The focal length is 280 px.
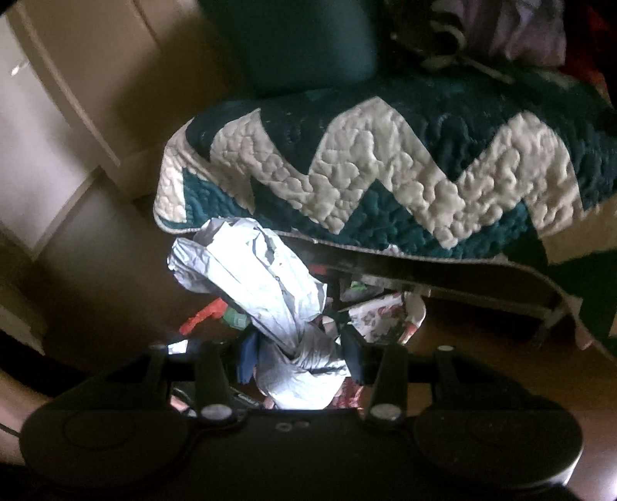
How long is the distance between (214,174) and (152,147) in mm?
749

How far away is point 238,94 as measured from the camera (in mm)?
379

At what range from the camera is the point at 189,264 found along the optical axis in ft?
0.371

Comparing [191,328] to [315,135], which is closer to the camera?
[315,135]

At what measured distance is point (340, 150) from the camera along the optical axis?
24.9cm

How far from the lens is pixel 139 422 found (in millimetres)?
47

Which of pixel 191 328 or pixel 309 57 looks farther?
pixel 191 328

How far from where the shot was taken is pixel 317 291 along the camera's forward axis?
0.151m

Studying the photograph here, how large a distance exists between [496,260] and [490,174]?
143 mm

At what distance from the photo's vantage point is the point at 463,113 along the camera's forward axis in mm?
189

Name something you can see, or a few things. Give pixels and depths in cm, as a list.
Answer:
- crumpled grey plastic bag [262, 278]: 12.8 cm
- green-and-white zigzag quilt [385, 173]: 24.8 cm
- floral wrapper [381, 315]: 48.9 cm
- red scrap [201, 317]: 57.2 cm

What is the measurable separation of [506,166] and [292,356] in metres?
0.220

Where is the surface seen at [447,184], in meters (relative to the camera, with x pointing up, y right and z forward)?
(0.068, 0.131, 0.227)

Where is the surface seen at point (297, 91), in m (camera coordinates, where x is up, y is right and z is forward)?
(0.204, -0.005, 0.304)

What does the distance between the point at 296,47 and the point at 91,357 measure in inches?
38.00

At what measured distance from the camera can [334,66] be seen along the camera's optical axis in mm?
263

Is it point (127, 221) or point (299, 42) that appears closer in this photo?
point (299, 42)

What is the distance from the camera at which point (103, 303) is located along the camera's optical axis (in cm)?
81.7
